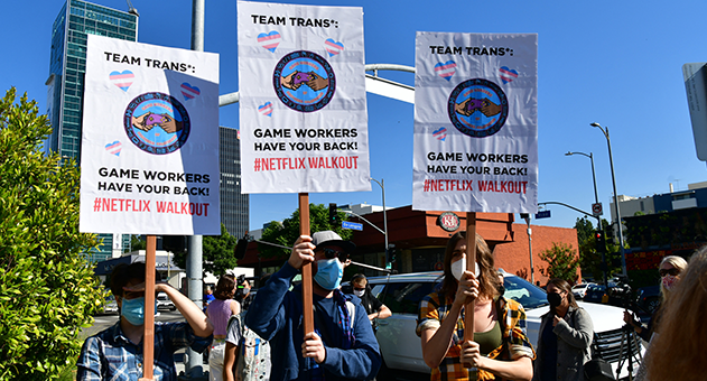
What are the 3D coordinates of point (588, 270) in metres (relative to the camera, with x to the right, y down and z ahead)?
(23.94, 8.15, 51.86)

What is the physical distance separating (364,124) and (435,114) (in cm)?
53

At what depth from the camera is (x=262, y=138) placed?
345cm

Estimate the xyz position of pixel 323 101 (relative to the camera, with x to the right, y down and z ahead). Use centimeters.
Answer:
(-21, -61, 352)

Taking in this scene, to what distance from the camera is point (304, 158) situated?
3478 millimetres

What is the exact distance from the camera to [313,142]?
3.49m

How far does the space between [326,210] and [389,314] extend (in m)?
41.0

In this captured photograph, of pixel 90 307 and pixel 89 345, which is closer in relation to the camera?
pixel 89 345

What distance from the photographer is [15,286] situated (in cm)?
491

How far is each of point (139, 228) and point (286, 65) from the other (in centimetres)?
147

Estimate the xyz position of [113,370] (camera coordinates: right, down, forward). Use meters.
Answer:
(-1.38, 1.04, 2.95)

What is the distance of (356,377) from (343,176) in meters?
1.28

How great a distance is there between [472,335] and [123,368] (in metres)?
2.07

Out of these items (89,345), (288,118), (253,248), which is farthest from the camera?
(253,248)

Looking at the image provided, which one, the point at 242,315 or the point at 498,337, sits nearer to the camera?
the point at 498,337

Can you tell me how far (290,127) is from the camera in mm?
3482

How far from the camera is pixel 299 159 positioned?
347cm

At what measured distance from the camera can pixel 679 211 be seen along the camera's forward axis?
31338mm

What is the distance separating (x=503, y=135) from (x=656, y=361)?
103 inches

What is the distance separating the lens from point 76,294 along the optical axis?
18.8 feet

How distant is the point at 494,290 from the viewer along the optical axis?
3354 millimetres

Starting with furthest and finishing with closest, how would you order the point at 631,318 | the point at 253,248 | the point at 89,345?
the point at 253,248
the point at 631,318
the point at 89,345

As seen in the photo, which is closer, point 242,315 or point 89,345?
point 89,345
